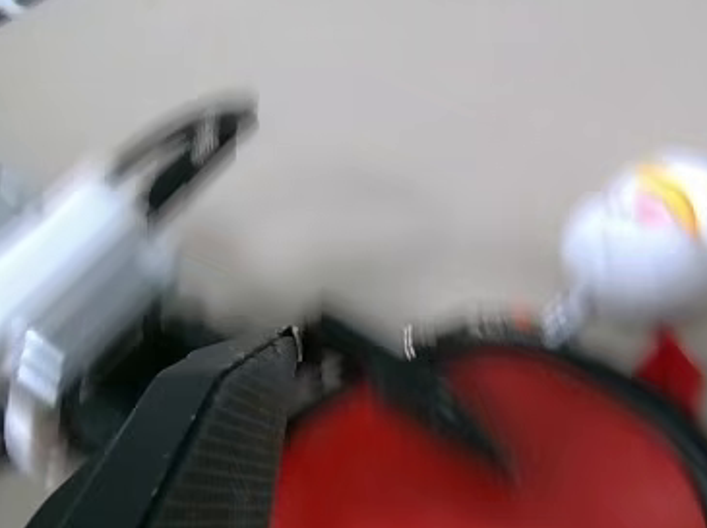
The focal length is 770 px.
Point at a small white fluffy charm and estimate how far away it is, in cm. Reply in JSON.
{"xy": [655, 244], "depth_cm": 24.4}
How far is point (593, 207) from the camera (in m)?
0.262
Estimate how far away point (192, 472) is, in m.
0.069
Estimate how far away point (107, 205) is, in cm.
18.4
